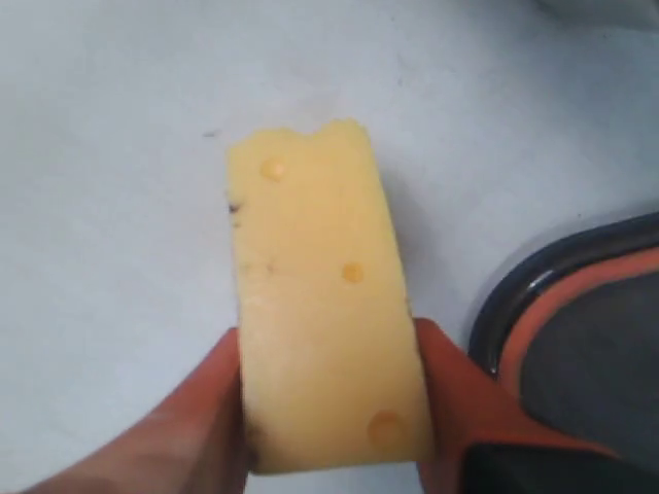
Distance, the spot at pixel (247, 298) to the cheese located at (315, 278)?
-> 13 mm
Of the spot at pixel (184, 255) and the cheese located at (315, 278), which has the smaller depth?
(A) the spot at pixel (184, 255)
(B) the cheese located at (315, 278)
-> (B) the cheese located at (315, 278)
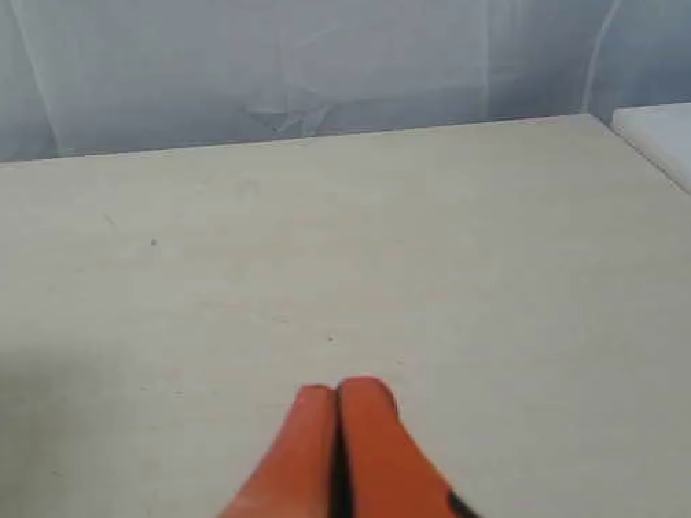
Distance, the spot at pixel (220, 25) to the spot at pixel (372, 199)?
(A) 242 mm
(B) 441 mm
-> (A) 242 mm
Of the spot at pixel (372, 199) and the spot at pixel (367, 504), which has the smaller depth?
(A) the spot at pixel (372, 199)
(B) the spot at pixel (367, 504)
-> (B) the spot at pixel (367, 504)
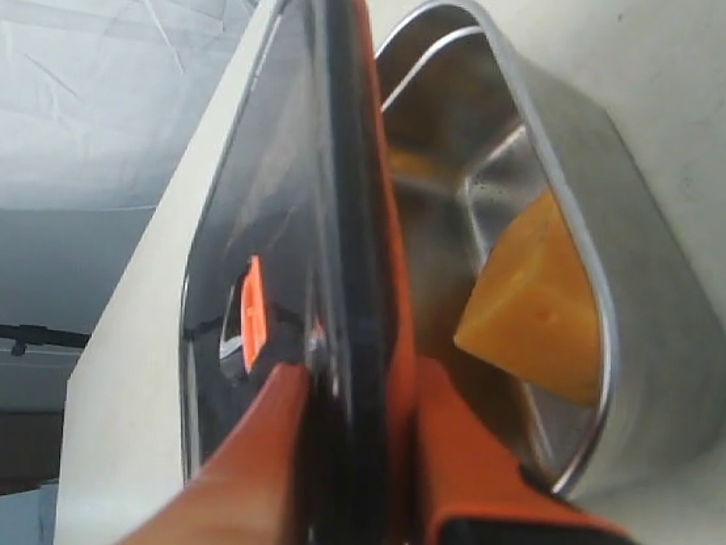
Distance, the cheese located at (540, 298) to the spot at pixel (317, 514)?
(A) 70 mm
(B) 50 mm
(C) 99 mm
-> (C) 99 mm
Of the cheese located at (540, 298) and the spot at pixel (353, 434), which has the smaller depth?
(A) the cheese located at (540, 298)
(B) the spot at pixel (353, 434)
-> (B) the spot at pixel (353, 434)
